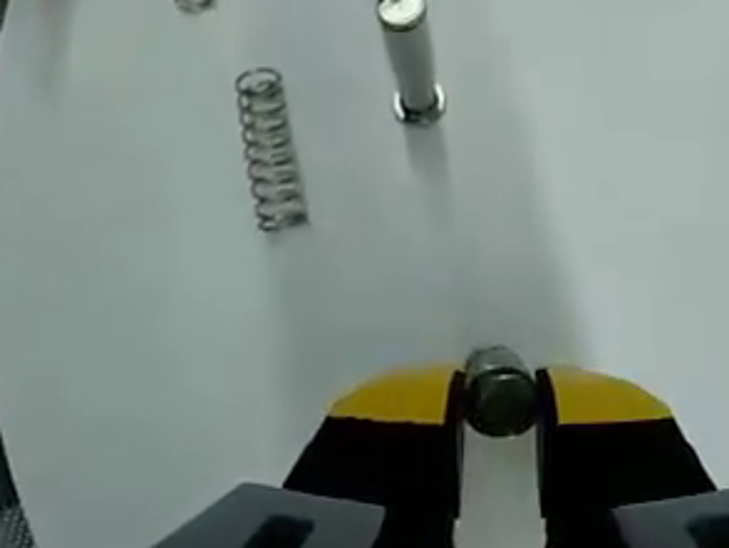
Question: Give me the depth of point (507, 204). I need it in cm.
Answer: 15.4 centimeters

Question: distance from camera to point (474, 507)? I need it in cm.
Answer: 14.6 centimeters

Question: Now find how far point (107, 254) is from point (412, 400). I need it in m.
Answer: 0.131 meters

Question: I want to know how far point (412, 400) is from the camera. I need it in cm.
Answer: 10.2 centimeters

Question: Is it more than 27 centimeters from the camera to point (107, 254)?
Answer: No

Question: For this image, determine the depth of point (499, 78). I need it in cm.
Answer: 15.8 centimeters

